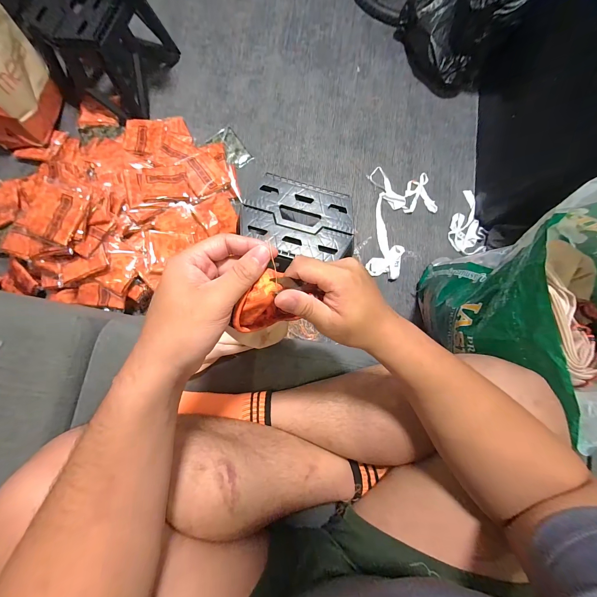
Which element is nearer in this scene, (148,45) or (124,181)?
(124,181)

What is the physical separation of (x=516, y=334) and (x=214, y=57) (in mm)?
1231

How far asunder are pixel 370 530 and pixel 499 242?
88.8cm

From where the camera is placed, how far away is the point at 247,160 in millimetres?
890

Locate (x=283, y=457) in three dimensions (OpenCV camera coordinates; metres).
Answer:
(-0.019, 0.211, 0.356)

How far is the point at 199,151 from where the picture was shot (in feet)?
2.835

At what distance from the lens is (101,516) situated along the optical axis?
0.592ft

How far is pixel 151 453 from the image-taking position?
0.203 metres

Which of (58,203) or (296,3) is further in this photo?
(296,3)

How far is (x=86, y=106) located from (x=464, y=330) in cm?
125.8

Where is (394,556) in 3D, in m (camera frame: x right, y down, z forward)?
(0.113, 0.304, 0.318)

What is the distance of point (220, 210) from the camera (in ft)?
2.695

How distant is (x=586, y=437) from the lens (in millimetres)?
340

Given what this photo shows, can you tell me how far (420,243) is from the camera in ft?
2.999

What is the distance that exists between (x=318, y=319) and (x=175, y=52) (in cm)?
119.0

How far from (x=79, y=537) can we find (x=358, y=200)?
952 mm

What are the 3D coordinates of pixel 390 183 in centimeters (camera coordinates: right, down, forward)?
(31.7, -39.9, 93.1)

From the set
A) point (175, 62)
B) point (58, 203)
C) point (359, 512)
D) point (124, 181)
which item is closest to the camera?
point (359, 512)

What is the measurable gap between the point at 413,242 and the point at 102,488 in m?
0.952

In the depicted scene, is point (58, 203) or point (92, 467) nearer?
point (92, 467)

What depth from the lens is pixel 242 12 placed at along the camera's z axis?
98.9 cm

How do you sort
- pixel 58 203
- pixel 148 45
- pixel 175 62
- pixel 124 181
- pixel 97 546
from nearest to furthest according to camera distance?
pixel 97 546 → pixel 58 203 → pixel 124 181 → pixel 148 45 → pixel 175 62

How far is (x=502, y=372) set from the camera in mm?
348
